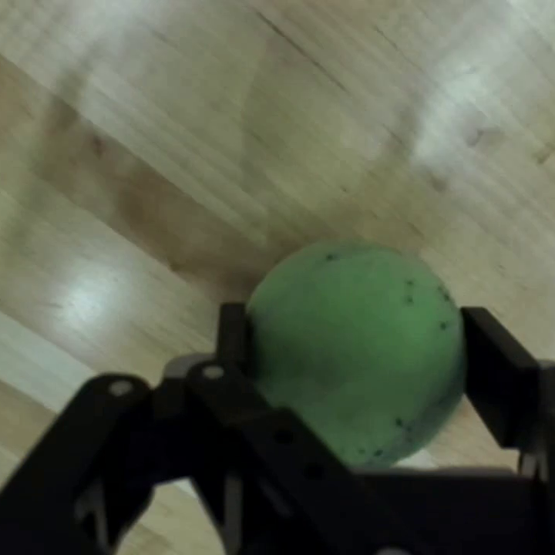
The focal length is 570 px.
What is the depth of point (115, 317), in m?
0.209
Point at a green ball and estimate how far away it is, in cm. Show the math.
Pixel: (351, 307)
Edge pixels: (270, 271), (449, 415)
Size in the image = sqrt((449 - 270)**2 + (415 - 271)**2) = 230 px
Actual size ~ 6.2 cm
Depth = focal length * actual size / size in the image = 570 * 6.2 / 230 = 15.4 cm
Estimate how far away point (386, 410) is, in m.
0.141
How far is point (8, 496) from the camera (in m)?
0.084
